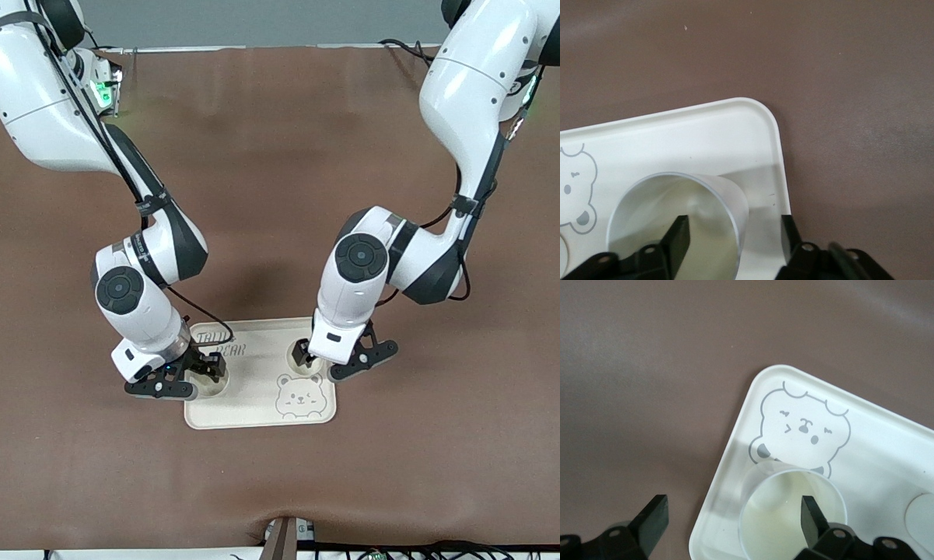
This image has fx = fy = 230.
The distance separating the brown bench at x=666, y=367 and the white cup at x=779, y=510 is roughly 18.3 cm.
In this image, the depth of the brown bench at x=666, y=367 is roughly 22.2 cm.
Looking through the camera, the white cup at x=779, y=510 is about 23.1 cm away.
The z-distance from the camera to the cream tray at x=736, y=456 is 22.8 cm.
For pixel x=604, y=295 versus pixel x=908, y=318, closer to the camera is pixel x=604, y=295.
